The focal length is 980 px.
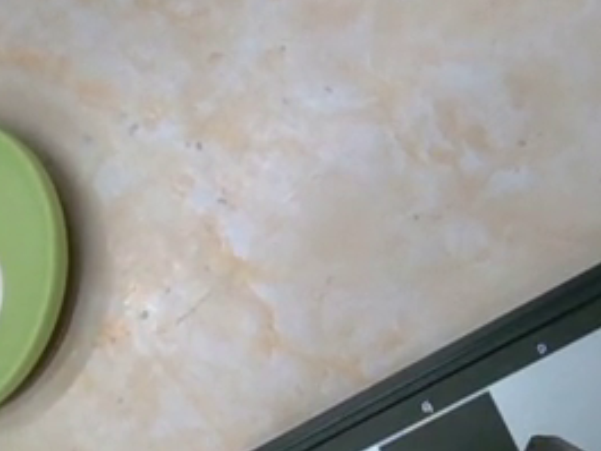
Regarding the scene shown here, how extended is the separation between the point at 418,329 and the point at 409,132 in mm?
62

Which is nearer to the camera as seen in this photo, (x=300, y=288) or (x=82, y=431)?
(x=300, y=288)

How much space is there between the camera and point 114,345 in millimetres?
340

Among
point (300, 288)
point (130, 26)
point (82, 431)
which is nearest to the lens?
point (300, 288)

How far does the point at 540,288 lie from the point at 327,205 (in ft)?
0.241

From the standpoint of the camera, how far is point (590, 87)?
293 mm

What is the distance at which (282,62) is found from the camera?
336 millimetres

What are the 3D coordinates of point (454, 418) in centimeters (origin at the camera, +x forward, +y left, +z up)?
(26.8, -4.3, -5.3)

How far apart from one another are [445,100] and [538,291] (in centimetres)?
6.7

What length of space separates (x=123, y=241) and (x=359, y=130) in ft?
0.304

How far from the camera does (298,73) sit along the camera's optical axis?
33.2cm

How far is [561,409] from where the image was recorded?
25.8 centimetres

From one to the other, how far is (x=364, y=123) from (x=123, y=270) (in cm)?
9.9

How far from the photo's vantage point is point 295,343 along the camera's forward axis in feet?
1.028

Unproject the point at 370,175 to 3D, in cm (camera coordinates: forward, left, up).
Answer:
(31.5, -2.2, 1.5)

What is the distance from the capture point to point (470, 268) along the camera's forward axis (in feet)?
0.972

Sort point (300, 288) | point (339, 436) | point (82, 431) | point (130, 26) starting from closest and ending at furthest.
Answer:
point (339, 436) → point (300, 288) → point (82, 431) → point (130, 26)

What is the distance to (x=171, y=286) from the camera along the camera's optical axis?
1.101 feet

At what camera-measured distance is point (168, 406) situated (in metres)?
0.326

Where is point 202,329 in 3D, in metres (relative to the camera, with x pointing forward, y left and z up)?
(0.328, 0.033, -0.035)

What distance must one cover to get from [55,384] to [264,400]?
0.272 feet

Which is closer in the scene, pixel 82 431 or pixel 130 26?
pixel 82 431
